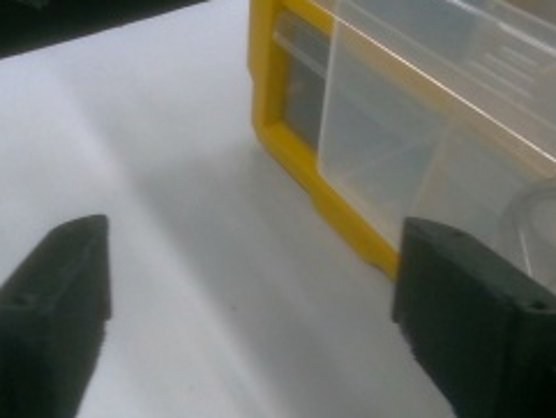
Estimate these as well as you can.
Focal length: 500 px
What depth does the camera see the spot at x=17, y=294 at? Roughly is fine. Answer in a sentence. The spot at x=17, y=294 appears at a camera distance of 0.07 m.
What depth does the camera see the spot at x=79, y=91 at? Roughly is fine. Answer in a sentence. The spot at x=79, y=91 appears at a camera distance of 0.39 m.
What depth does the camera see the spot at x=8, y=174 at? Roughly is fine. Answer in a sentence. The spot at x=8, y=174 appears at a camera distance of 0.33 m.
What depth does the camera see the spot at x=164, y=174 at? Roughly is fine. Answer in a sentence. The spot at x=164, y=174 appears at a camera distance of 0.34 m.
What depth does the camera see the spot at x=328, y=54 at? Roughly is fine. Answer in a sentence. The spot at x=328, y=54 appears at a camera distance of 0.26 m.
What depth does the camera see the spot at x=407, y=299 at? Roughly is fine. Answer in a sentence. The spot at x=407, y=299 appears at a camera distance of 0.10 m.
